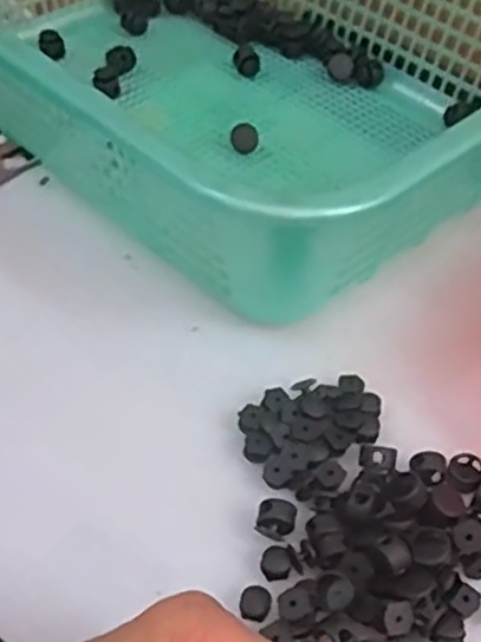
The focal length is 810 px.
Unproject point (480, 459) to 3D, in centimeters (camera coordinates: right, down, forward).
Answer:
(11.2, 6.5, 37.0)

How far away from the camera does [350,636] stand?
30.2 centimetres

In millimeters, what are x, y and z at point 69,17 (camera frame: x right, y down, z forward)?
(-123, -215, 640)

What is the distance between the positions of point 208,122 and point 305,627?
0.342 m

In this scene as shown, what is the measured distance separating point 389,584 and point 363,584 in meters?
0.010

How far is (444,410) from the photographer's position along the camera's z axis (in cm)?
39.7

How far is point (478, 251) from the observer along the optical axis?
480mm

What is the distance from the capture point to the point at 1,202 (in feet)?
1.632

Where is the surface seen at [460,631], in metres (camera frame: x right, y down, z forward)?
(0.089, 0.126, 0.312)

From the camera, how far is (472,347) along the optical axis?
1.398 feet

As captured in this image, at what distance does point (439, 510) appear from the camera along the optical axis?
0.336m

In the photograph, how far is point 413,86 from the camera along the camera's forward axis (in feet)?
1.927

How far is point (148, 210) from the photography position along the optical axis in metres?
0.447

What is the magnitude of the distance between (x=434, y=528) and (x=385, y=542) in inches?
0.98

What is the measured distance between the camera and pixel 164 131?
53.4 centimetres

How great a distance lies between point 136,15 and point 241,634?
51.4 cm
